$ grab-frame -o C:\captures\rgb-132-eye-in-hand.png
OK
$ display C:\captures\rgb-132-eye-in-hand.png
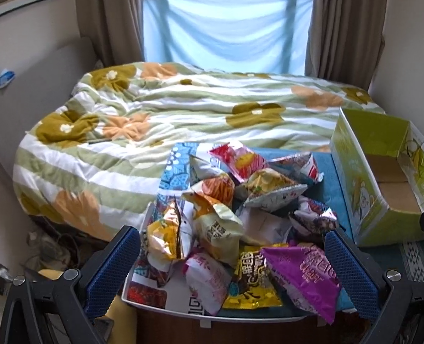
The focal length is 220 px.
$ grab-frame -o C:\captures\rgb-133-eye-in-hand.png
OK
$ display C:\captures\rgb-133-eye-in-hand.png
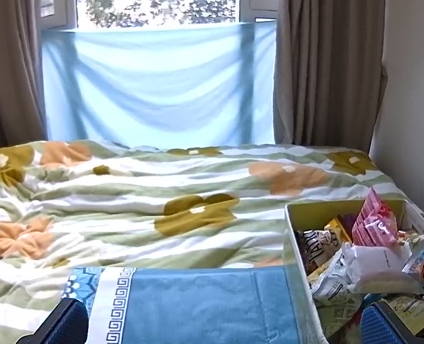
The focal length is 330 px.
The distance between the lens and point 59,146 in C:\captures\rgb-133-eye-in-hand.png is 139.9cm.
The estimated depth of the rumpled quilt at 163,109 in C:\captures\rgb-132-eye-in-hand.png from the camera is 107.7cm.
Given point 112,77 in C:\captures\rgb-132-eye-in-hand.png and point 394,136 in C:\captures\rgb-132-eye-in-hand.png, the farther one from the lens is point 112,77 in C:\captures\rgb-132-eye-in-hand.png.
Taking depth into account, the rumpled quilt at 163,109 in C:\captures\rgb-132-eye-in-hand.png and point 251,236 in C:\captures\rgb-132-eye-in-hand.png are 88.9cm apart.
